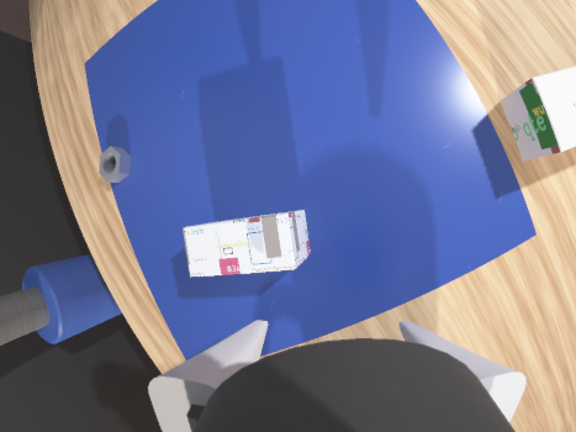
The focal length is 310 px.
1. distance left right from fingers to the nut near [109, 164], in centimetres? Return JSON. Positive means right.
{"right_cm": -18.3}
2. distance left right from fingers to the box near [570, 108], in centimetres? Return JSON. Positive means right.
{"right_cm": 13.4}
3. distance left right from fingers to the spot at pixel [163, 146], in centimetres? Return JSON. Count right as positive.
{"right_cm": -12.7}
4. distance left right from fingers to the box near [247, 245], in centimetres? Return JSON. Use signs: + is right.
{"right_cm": -4.5}
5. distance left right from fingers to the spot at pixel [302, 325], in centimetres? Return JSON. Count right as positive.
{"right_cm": -1.8}
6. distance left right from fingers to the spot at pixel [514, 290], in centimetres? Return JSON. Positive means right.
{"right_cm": 13.0}
